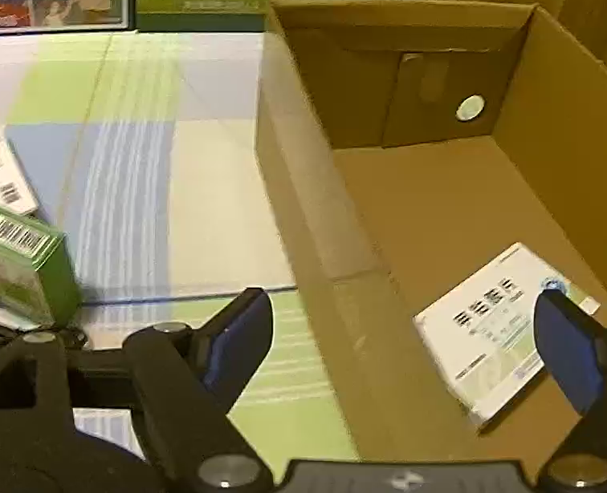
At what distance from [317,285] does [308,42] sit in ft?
0.563

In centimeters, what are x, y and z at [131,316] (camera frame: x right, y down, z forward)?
(-10.3, 4.3, 34.7)

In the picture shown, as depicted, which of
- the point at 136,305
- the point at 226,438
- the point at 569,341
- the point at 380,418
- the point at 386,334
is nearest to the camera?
the point at 226,438

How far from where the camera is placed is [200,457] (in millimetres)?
69

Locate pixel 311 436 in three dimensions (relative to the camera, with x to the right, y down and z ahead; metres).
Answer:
(0.002, 0.101, 0.307)

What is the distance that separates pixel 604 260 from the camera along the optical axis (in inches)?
15.18

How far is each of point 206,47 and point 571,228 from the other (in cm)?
37.1

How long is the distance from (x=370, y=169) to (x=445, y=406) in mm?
296

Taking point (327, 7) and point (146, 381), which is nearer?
point (146, 381)

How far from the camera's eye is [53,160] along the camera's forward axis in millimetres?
424

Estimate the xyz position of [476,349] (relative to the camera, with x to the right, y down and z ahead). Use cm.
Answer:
(9.3, 5.8, 31.9)

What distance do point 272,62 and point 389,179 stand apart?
0.145 metres

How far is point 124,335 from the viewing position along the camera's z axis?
1.107ft

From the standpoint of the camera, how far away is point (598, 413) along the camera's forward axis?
71 mm

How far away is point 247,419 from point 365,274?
12.6 cm

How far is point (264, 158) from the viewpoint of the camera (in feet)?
1.359

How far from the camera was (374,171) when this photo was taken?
454mm

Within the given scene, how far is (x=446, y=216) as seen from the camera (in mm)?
429

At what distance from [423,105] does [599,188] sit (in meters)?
0.152

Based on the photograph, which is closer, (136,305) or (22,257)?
(22,257)

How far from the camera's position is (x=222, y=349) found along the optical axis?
11.7 centimetres

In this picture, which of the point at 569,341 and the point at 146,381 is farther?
the point at 569,341

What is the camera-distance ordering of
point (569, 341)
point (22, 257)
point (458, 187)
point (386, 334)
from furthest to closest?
point (458, 187) → point (22, 257) → point (386, 334) → point (569, 341)
